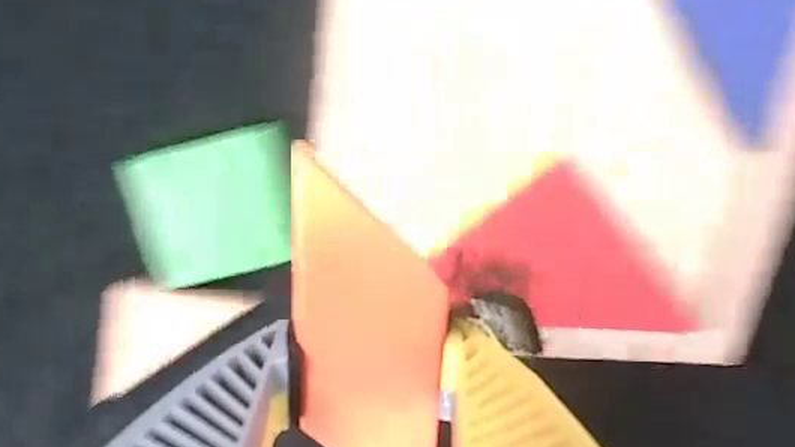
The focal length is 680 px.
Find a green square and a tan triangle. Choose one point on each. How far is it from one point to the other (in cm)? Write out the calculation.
Green square: at (206, 203), depth ~ 16.9 cm
Tan triangle: at (155, 329), depth ~ 18.2 cm
Gap across the image ~ 3.7 cm
Depth gap = 18.2 - 16.9 = 1.3 cm
Total distance = sqrt(gap across the image**2 + depth gap**2) = sqrt(3.7**2 + 1.3**2) = 3.9 cm
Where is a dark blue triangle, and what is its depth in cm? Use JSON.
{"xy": [738, 9], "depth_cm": 15.9}
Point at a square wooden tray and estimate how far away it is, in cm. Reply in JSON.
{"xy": [363, 23], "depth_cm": 15.9}
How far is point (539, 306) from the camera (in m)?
0.19
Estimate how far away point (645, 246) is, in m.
0.18
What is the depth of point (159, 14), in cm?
16.1
